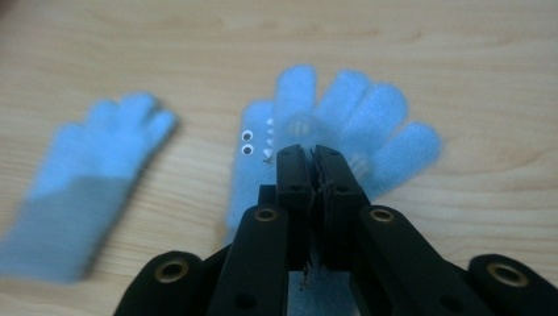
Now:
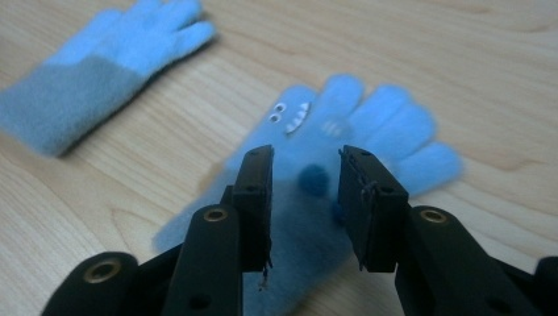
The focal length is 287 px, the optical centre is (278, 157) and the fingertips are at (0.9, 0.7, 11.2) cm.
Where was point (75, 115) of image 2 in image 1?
[84, 236]
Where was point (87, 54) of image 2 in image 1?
[70, 177]
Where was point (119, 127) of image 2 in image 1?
[125, 230]
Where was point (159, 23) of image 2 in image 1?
[122, 124]
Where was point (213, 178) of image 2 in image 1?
[221, 240]
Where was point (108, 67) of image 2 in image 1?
[97, 183]
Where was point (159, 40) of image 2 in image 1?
[131, 140]
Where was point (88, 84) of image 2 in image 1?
[86, 205]
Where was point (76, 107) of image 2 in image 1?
[82, 229]
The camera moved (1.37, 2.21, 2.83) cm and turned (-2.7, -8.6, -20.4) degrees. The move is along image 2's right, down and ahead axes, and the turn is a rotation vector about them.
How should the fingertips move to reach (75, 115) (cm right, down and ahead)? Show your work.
Match in image 1: (84, 236)
Lens distortion: small
Without the rotation = (84, 236) rotated by (2.7, 8.6, 20.4) degrees = (130, 157)
Shift in x = 130 − 75 = 55 px
Pixels from centre = 130 − 278 = -148 px
Depth = (focal length × move right − pixels from centre × move ahead) ÷ shift = (287 × 1.37 − (-148) × 2.83) ÷ 55 = (393.19 − (-418.84)) ÷ 55 = 812.03 ÷ 55 = 14.8 cm
Right of the camera = (x − centre x) × depth ÷ focal length = (75 − 278) × 14.8 ÷ 287 = -10.5 cm
Down from the camera = (y − centre y) × depth ÷ focal length = (115 − 157) × 14.8 ÷ 287 = -2.2 cm
Offset = (right, down, depth) − fingertips = (-10.5, -2.2, 14.8) − (0.9, 0.7, 11.2) = (-11.4, -2.9, 3.6) cm
Between the fingers? no
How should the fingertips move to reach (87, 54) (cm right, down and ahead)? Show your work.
Match in image 1: (70, 177)
Lens distortion: small
Without the rotation = (70, 177) rotated by (2.7, 8.6, 20.4) degrees = (136, 102)
Shift in x = 136 − 87 = 49 px
Pixels from centre = 136 − 278 = -142 px
Depth = (focal length × move right − pixels from centre × move ahead) ÷ shift = (287 × 1.37 − (-142) × 2.83) ÷ 49 = (393.19 − (-401.86)) ÷ 49 = 795.05 ÷ 49 = 16.2 cm
Right of the camera = (x − centre x) × depth ÷ focal length = (87 − 278) × 16.2 ÷ 287 = -10.8 cm
Down from the camera = (y − centre y) × depth ÷ focal length = (54 − 157) × 16.2 ÷ 287 = -5.8 cm
Offset = (right, down, depth) − fingertips = (-10.8, -5.8, 16.2) − (0.9, 0.7, 11.2) = (-11.7, -6.5, 5.0) cm
Between the fingers? no
